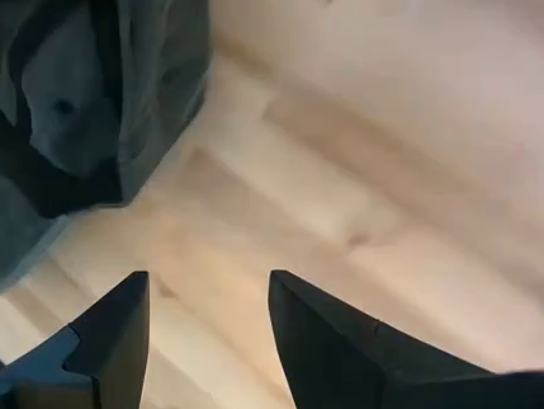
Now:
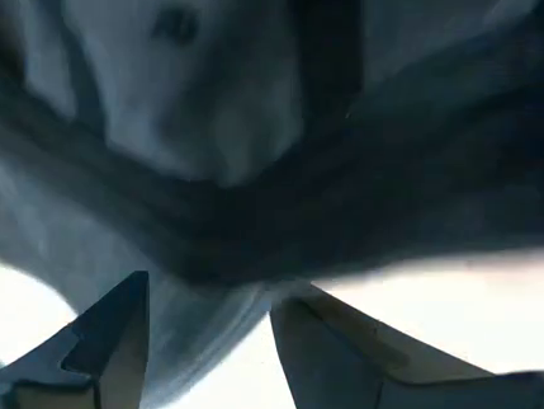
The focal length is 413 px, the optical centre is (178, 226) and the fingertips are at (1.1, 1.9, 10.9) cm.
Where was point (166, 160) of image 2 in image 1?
[56, 161]
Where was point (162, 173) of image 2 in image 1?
[53, 165]
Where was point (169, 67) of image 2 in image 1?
[58, 121]
